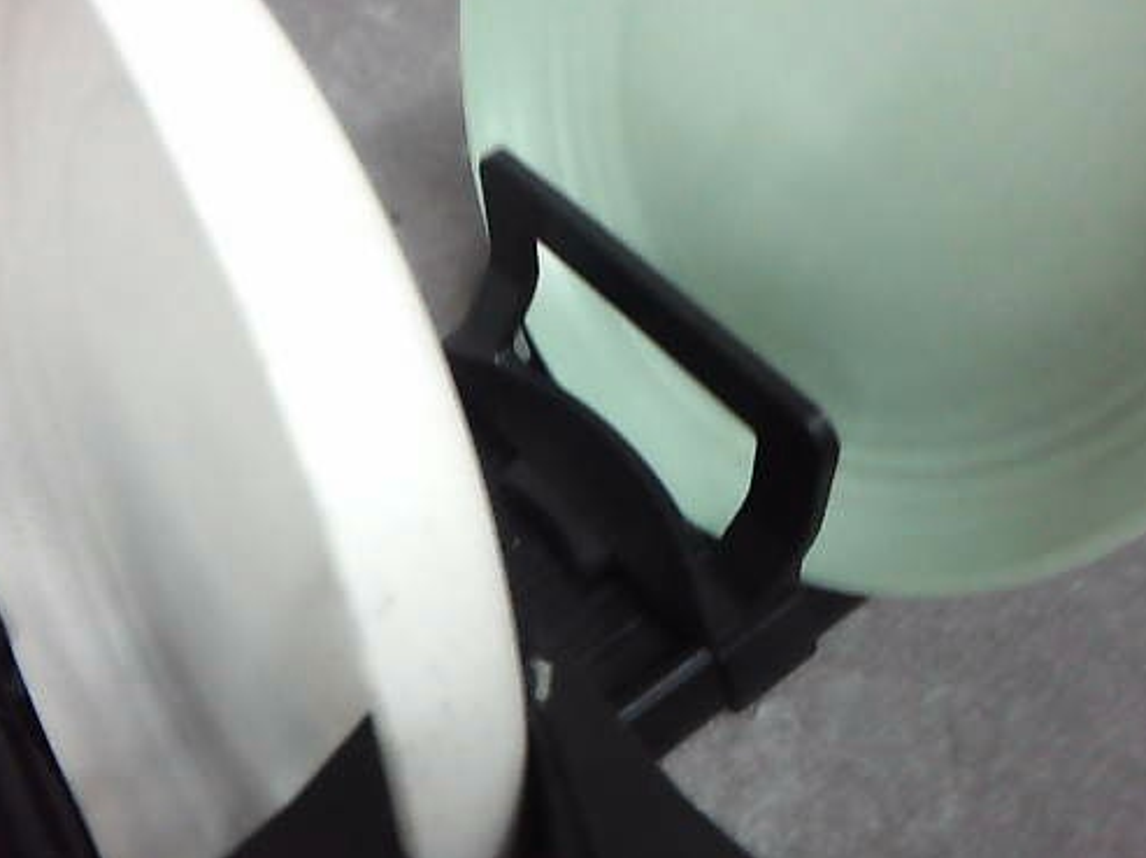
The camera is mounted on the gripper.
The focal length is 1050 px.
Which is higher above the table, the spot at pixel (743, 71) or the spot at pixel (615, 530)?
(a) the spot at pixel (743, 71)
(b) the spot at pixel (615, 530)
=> a
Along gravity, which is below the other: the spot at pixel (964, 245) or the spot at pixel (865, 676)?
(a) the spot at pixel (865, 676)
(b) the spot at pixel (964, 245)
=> a
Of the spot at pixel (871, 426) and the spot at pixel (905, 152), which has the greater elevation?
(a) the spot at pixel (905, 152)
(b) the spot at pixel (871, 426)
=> a
